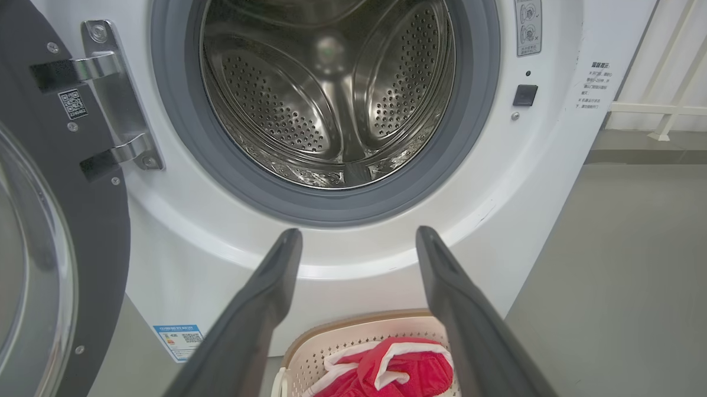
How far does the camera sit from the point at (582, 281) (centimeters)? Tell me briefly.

Close to 66.3 cm.

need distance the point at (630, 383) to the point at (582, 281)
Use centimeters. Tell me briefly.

23.3 cm

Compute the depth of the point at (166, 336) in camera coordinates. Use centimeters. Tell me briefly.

45.0 cm.

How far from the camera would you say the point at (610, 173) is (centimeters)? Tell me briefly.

Looks like 109.0 cm.

